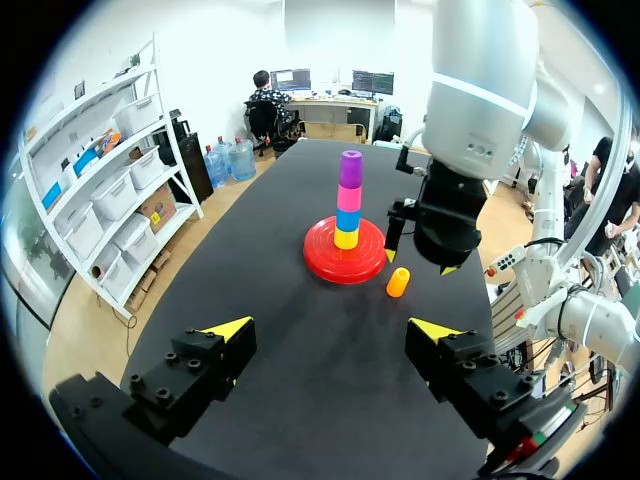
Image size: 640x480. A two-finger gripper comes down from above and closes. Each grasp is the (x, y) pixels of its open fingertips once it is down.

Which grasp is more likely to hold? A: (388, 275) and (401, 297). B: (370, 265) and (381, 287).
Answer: A

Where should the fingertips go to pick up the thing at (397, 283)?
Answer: [[384, 279], [409, 290]]

